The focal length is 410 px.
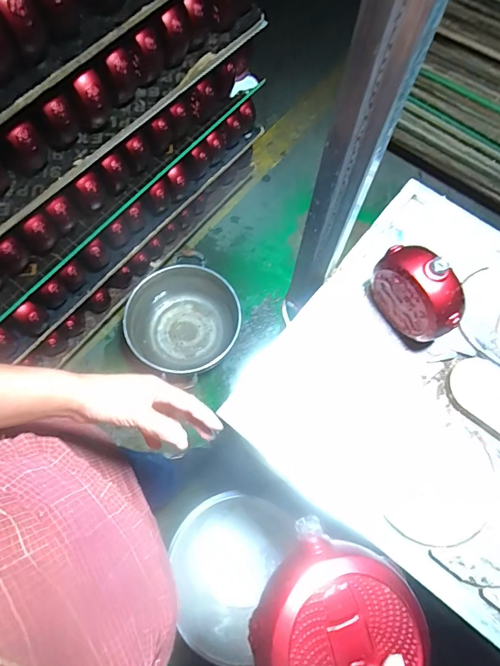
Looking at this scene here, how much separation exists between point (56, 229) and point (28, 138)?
7.95 inches

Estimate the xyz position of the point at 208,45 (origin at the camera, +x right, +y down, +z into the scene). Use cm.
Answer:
(-9.3, -64.9, 93.0)

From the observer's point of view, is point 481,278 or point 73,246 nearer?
point 481,278

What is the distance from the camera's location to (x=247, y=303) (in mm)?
1375

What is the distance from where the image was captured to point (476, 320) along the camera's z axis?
648 millimetres

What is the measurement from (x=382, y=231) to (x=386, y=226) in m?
0.014

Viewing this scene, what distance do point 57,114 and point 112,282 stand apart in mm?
551

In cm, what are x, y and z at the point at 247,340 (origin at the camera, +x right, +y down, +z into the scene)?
(-0.8, 2.5, 133.7)

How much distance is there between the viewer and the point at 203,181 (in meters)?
1.183

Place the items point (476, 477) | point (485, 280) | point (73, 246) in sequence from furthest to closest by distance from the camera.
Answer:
point (73, 246) > point (485, 280) > point (476, 477)

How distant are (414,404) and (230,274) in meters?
0.908

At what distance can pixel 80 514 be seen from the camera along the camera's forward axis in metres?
0.367

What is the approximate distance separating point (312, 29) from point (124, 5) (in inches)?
26.72

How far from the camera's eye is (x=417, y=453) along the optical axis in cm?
58.5

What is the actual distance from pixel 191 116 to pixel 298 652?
1038 millimetres

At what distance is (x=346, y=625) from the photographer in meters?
0.312

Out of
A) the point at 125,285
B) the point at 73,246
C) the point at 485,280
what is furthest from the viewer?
the point at 125,285

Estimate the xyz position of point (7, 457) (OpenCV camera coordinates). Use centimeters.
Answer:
(-21.8, 11.2, 37.1)

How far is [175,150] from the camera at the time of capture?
102.0 cm

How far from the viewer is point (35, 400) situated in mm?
380

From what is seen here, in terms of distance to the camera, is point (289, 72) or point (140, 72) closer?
point (140, 72)

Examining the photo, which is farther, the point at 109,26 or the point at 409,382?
the point at 109,26

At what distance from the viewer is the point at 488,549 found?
1.752 ft
